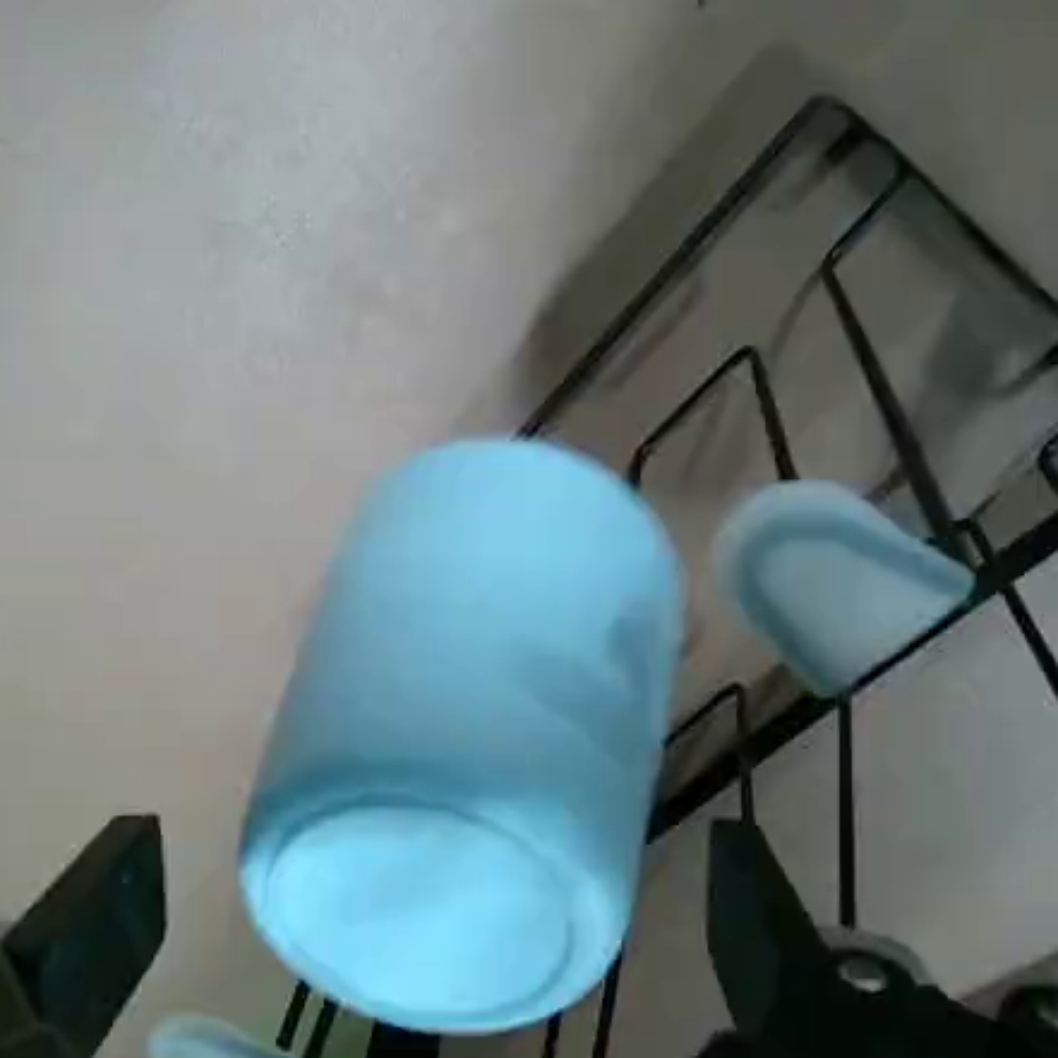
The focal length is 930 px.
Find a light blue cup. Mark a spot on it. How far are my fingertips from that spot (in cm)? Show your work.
Where the fingertips would meet: at (441, 833), depth ≈ 15.6 cm
Light blue cup: at (464, 732), depth ≈ 12.6 cm
Forward = object depth - fingertip depth = 12.6 - 15.6 = -3.0 cm
Right of the fingertips ≈ 0.5 cm
Down from the fingertips ≈ -2.3 cm
Distance = sqrt(forward^2 + right^2 + down^2) = sqrt((-3.0)^2 + 0.5^2 + (-2.3)^2) = 3.8 cm
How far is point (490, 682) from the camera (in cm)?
13.1
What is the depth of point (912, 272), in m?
0.24
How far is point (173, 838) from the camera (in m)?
0.39
